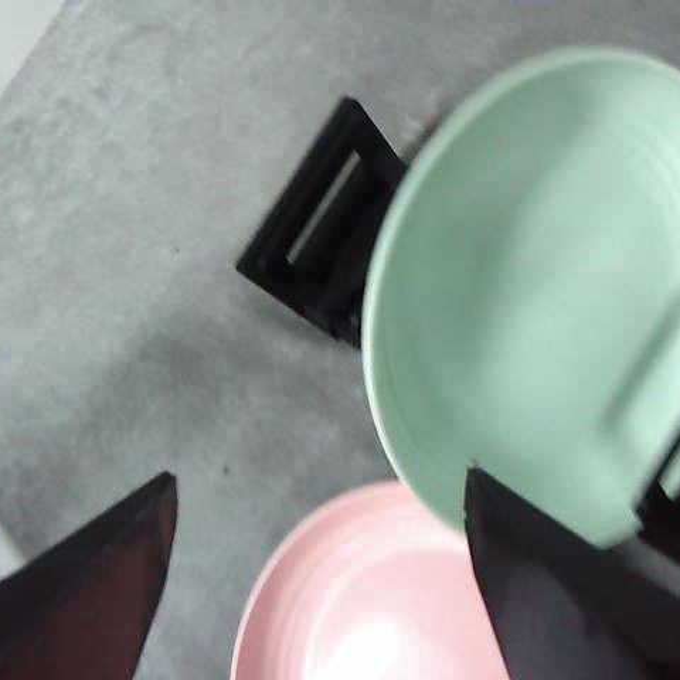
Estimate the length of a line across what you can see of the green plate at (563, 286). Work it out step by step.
Real span ≈ 19.4 cm
Edge pixels: (436, 511), (673, 69)
Apparent span = √((673 − 436)² + (511 − 69)²) = 502 px
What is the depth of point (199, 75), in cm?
55.3
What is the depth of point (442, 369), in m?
0.261
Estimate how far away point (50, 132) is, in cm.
62.8
